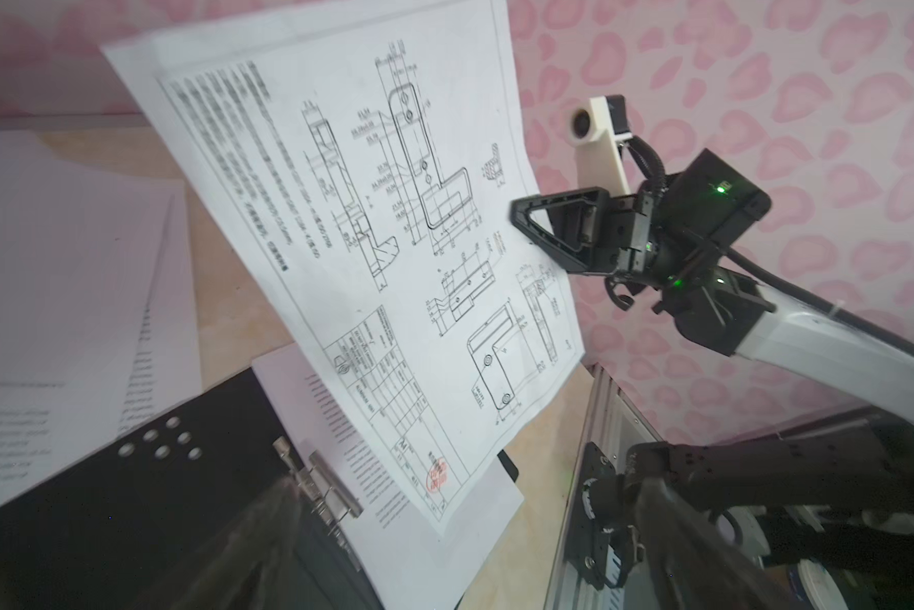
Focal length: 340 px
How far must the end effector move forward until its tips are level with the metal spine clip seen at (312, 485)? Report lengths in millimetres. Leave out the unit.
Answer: 155
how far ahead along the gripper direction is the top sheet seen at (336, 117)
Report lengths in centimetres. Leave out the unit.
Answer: 12.9
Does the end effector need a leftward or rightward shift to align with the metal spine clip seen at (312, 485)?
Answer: left
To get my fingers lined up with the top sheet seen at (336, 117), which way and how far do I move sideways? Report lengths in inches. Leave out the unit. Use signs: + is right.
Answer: -2.4
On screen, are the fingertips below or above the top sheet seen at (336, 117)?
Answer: below
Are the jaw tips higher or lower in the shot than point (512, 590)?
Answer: higher
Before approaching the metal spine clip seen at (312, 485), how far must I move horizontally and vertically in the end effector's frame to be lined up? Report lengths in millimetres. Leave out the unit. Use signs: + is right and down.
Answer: (-141, 198)
